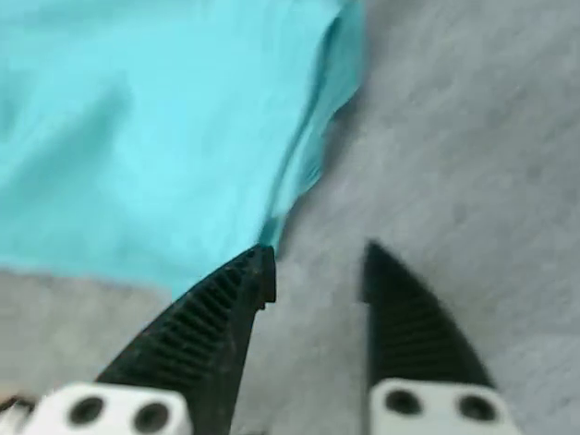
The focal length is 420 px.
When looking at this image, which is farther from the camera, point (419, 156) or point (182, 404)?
point (419, 156)

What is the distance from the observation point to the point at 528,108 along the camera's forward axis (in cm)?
17.9

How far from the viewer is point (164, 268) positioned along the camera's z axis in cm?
21.7

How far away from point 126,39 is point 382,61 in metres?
0.105

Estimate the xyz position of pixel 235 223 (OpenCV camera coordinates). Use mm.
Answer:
(-26, 3, 204)

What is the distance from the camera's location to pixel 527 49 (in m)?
0.169

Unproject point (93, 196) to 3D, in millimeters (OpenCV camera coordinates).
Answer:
(-94, -10, 200)

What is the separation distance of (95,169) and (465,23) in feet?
0.559

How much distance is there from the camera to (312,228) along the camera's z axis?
0.205 metres

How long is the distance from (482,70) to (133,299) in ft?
0.660

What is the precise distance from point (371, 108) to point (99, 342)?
196 mm

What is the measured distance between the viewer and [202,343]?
0.093m

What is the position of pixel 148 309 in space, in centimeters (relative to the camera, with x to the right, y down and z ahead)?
(-7.7, 5.0, 22.9)

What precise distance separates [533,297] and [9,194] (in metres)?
0.267

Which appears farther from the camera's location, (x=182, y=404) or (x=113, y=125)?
(x=113, y=125)

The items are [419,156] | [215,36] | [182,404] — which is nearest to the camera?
[182,404]

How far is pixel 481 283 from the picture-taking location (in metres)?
0.217

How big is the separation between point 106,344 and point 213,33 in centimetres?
18.0

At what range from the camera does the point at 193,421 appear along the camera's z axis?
7.6 cm

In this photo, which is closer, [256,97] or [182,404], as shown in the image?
[182,404]

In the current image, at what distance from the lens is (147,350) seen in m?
0.090

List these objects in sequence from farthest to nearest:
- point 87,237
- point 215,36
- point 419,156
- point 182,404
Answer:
point 87,237 → point 419,156 → point 215,36 → point 182,404

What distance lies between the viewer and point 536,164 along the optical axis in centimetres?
18.9
